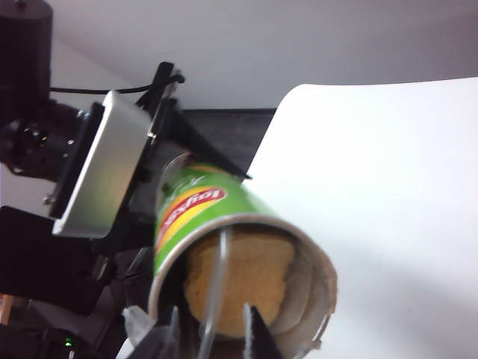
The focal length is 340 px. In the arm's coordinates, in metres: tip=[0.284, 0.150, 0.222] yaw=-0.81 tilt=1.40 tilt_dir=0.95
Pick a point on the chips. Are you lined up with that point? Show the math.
Chips: pixel (246, 272)
Going straight down, the gripper lands: below the image
Offset right in the image ≈ -0.025 m
Offset up in the image ≈ 0.035 m
Image right, in the arm's axes = (cos(yaw), sin(yaw)) = (cos(-0.81), sin(-0.81)) = (0.689, -0.724)
Image up, in the arm's axes = (-sin(yaw), cos(yaw)) = (0.724, 0.689)
Move = offset right · image right + offset up · image up = -0.025 · (0.689, -0.724) + 0.035 · (0.724, 0.689) = (0.008, 0.042) m
Goal = tip + move = (0.284, 0.150) + (0.008, 0.042) = (0.292, 0.192) m
Distance to move = √(0.008² + 0.042²) = 0.043 m
Lined up (within 0.02 m)? 0.043 ≥ 0.02, so no
